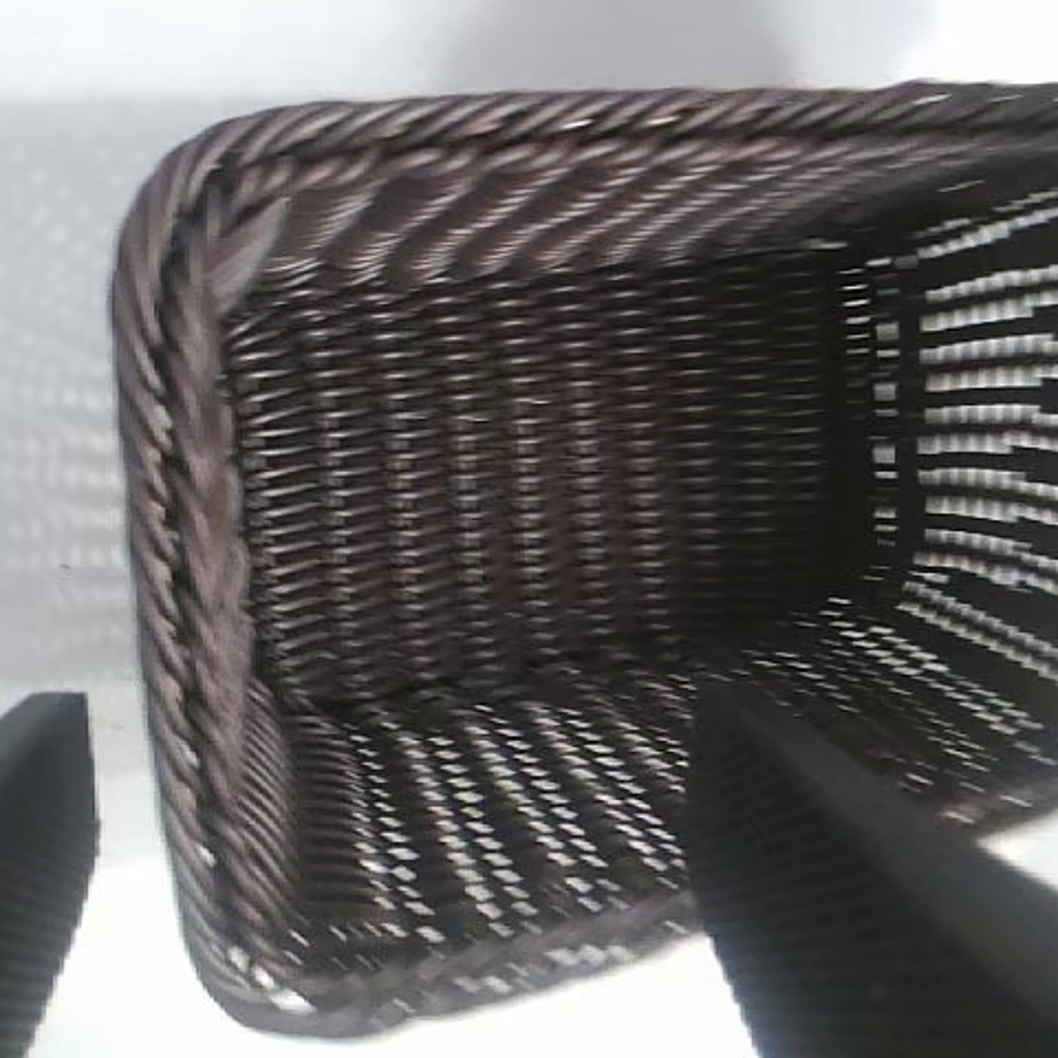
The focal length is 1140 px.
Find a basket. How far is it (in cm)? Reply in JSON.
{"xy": [547, 413], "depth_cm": 32.4}
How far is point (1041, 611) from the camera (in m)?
0.318
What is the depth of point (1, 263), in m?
0.277
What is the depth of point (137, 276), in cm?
19.4
